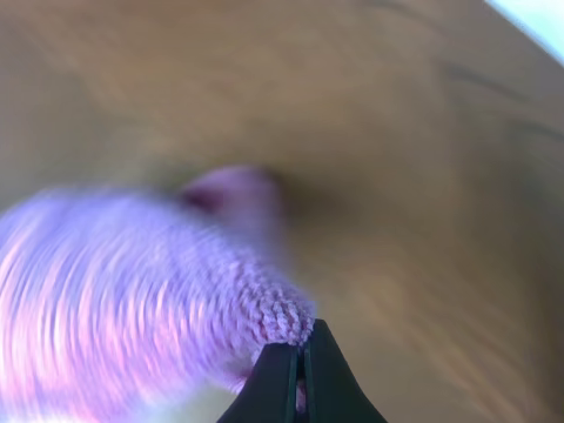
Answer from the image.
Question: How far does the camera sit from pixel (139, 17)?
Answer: around 0.365 m

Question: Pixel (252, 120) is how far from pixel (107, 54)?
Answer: around 0.147 m

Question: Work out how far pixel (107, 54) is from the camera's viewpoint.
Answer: around 0.357 m

